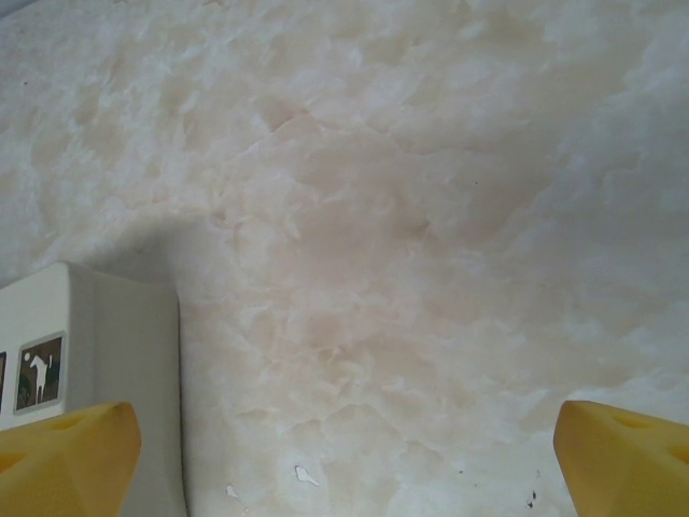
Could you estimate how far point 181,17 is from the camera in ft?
1.327

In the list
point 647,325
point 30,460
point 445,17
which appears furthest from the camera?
point 445,17

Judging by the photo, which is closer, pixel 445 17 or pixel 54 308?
pixel 54 308

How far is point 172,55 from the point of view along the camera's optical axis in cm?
39.5

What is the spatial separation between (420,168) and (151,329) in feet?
0.664

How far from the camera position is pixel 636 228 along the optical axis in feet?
0.640

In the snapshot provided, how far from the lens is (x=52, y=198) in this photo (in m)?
0.427

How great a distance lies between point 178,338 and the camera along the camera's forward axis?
0.988 feet

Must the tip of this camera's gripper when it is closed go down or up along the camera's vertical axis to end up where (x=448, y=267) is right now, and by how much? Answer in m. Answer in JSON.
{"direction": "up", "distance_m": 0.033}

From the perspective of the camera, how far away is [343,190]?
272mm

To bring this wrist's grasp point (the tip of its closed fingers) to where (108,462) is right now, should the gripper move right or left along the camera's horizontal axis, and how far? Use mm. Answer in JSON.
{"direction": "left", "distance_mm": 47}

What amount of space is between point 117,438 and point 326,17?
32.2 cm

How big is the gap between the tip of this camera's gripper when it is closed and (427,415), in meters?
0.135

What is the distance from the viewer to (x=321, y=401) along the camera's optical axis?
243 mm

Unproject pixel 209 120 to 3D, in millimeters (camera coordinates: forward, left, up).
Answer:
(348, 112, 118)

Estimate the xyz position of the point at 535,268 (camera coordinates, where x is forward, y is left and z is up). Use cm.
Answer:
(21.0, -9.5, -0.3)

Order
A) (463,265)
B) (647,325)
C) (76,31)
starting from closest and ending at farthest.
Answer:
(647,325), (463,265), (76,31)

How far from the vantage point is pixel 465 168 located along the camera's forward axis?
24.0 centimetres

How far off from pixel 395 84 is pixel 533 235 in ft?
0.441

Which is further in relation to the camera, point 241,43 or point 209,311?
point 241,43

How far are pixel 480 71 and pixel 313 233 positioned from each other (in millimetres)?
140

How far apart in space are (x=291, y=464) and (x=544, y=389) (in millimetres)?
143

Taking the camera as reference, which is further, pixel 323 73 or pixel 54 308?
pixel 323 73

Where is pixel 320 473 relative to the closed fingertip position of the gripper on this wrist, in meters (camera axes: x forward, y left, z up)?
(0.139, 0.014, -0.080)

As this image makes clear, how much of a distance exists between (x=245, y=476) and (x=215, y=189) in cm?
20.2

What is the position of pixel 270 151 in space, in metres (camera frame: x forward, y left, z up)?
(0.309, 0.054, 0.082)

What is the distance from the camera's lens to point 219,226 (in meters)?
0.313
